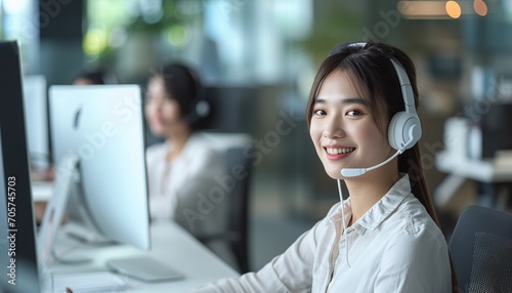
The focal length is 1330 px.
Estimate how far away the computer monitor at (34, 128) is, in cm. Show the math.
Edge pixels: (35, 75), (39, 170)
Actual span ≈ 29.4 cm
Apparent span = √((39 − 35)² + (170 − 75)²) = 95 px
Distance = focal length × actual span / apparent span = 1330 × 29.4 / 95 = 411.6 cm
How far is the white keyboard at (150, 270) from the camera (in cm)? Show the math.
Edge pixels: (114, 259), (182, 279)
Actual span ≈ 14.8 cm
Apparent span = √((182 − 114)² + (279 − 259)²) = 71 px
Distance = focal length × actual span / apparent span = 1330 × 14.8 / 71 = 277.2 cm
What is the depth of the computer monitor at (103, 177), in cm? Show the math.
Edge pixels: (100, 84), (111, 240)
Actual span ≈ 32.3 cm
Apparent span = √((111 − 100)² + (240 − 84)²) = 156 px
Distance = focal length × actual span / apparent span = 1330 × 32.3 / 156 = 275.4 cm
